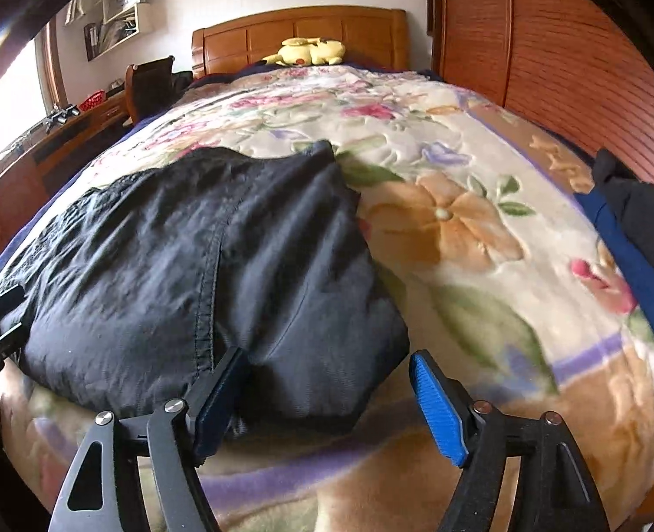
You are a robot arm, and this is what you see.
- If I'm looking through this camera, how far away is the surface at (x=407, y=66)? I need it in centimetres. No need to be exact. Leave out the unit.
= 137
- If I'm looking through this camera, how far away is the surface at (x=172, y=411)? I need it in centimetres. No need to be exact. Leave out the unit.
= 6
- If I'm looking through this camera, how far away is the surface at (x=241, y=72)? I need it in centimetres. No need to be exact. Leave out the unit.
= 125
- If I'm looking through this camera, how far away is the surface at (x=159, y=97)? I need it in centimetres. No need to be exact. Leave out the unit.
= 106
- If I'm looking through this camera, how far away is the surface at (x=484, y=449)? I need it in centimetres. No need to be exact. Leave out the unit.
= 5
